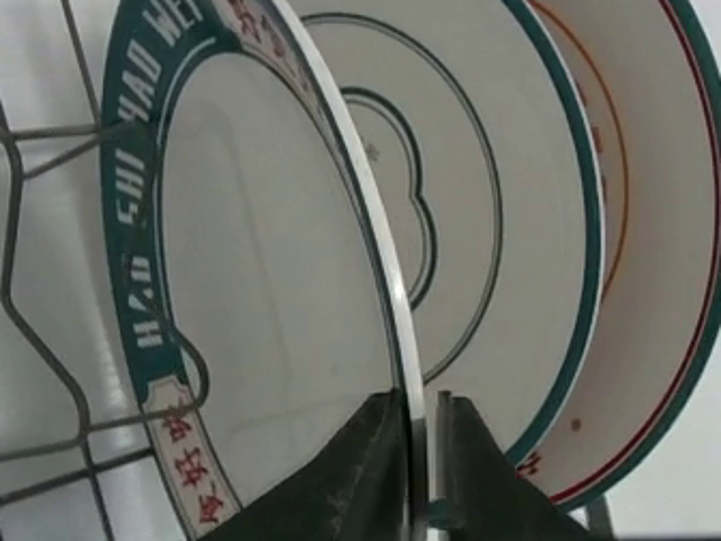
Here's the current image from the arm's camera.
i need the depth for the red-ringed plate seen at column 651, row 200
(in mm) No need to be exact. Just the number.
201
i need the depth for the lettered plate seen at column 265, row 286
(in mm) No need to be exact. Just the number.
188
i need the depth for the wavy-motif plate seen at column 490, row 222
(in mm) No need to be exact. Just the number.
218
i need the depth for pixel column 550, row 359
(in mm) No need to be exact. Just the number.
208
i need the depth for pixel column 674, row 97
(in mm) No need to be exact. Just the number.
194
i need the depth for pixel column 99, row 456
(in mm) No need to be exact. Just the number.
290
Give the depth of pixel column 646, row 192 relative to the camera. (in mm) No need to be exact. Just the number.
202
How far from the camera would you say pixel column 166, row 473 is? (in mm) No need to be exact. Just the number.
250
